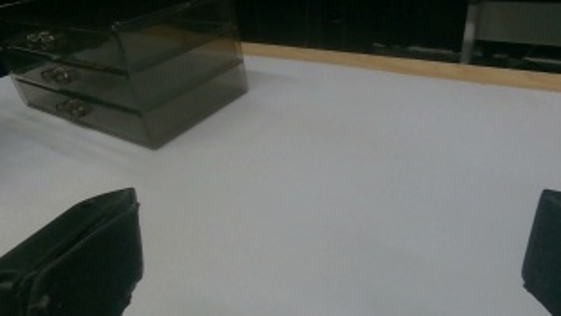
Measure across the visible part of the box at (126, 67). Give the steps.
Physical size: about 25.2 cm
Edges: (8, 67), (242, 67)
Apparent size = 242 - 8 = 234 px
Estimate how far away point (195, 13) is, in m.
0.338
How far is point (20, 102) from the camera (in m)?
0.468
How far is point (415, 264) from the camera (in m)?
0.216
